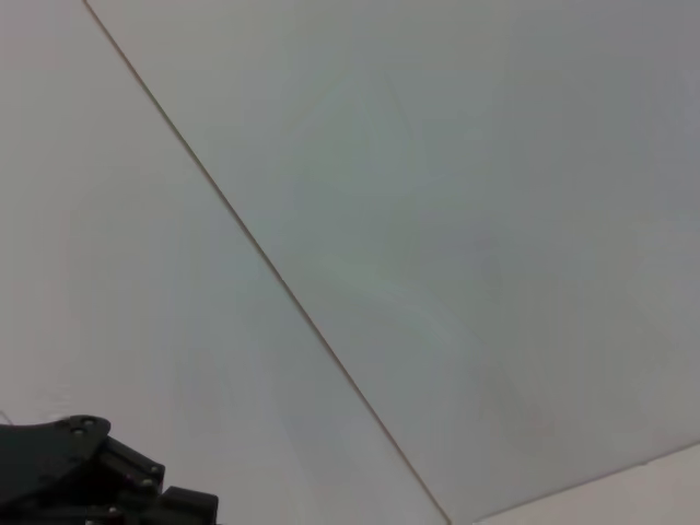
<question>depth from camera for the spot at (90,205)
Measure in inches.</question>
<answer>around 20.1 inches</answer>
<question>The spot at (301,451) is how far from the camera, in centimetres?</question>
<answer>around 51.2 centimetres</answer>
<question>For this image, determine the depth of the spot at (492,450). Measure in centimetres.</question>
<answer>around 46.2 centimetres</answer>
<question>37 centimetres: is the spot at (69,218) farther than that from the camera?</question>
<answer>yes</answer>
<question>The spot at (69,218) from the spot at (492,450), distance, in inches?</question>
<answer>around 14.2 inches</answer>
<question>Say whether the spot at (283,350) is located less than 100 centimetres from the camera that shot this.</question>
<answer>yes</answer>
